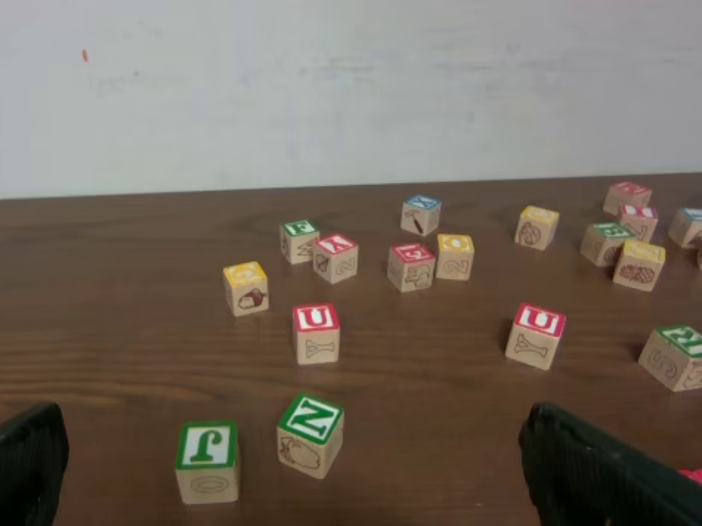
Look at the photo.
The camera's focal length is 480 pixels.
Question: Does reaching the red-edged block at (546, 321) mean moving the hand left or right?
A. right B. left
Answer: A

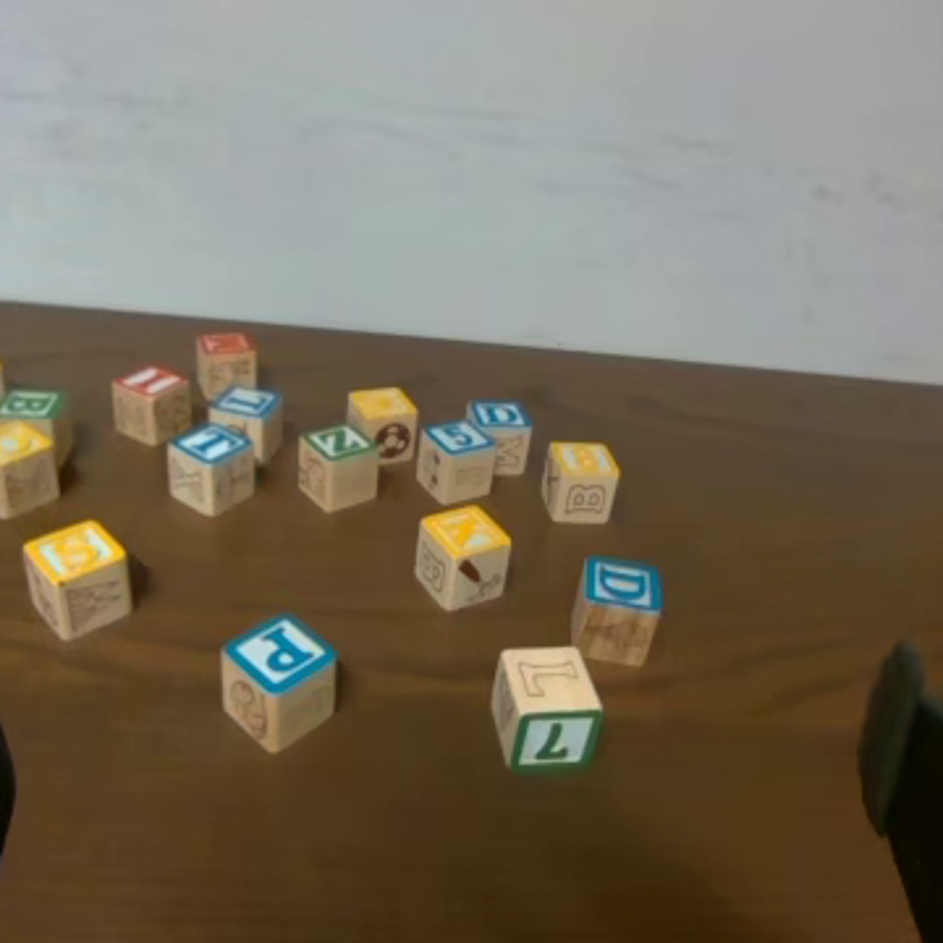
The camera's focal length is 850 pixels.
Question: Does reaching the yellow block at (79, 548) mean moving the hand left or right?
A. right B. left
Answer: B

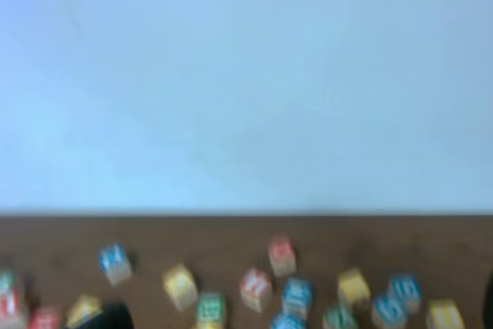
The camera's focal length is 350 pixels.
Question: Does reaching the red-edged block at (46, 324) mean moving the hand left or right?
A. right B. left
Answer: B

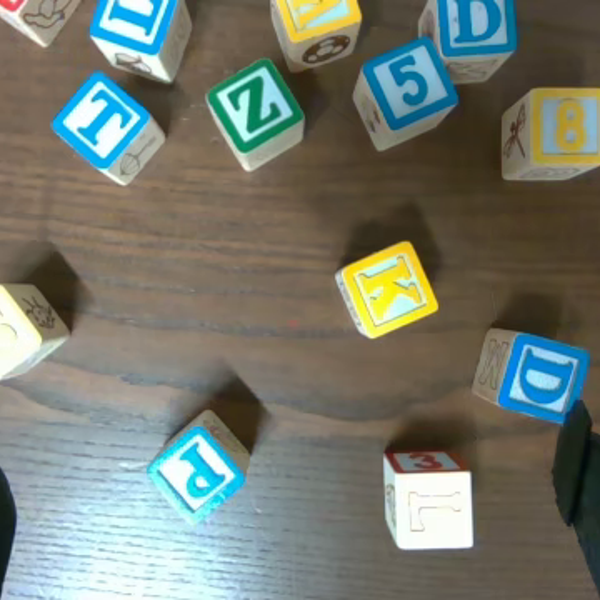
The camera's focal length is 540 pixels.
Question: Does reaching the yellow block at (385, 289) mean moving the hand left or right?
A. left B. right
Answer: B

